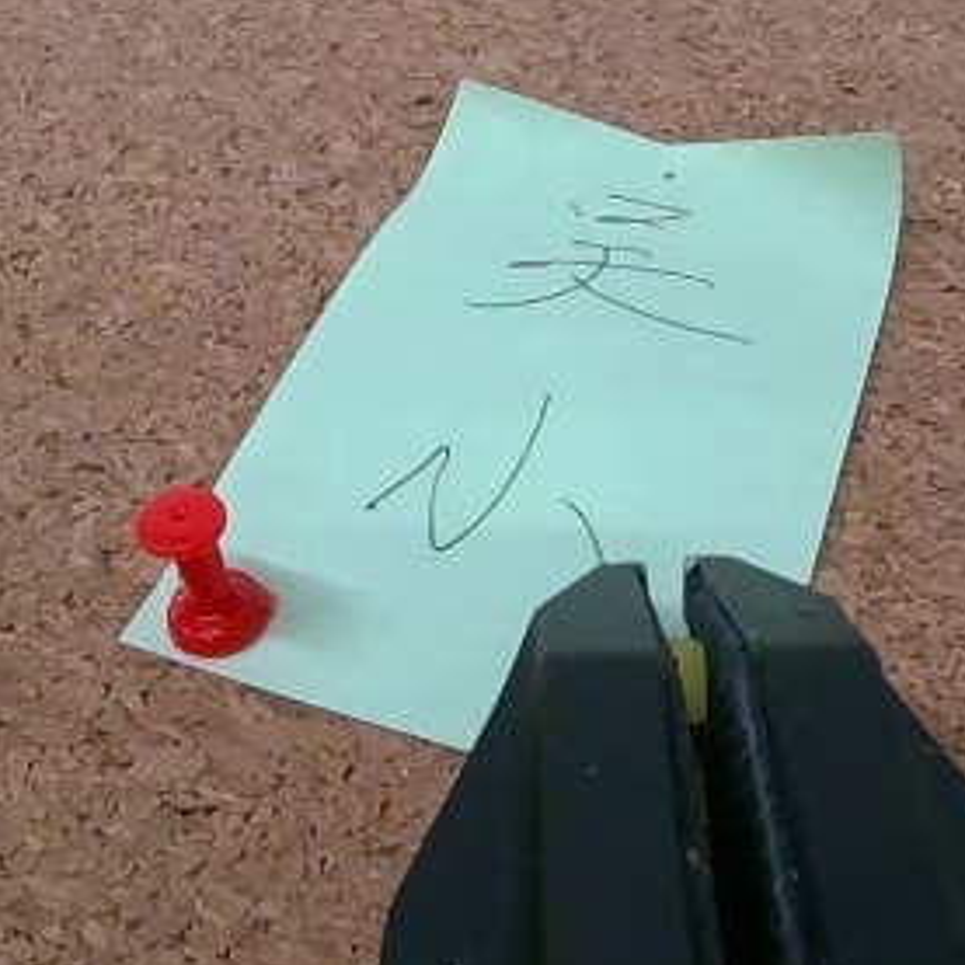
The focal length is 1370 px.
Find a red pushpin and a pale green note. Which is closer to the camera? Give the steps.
Red pushpin: at (210, 573), depth ≈ 10.6 cm
Pale green note: at (583, 402), depth ≈ 12.6 cm
Compare the depths: 10.6 < 12.6
Closer to the camera: red pushpin
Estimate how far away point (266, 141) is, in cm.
15.4
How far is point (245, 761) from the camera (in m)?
0.103
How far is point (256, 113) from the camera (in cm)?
15.7
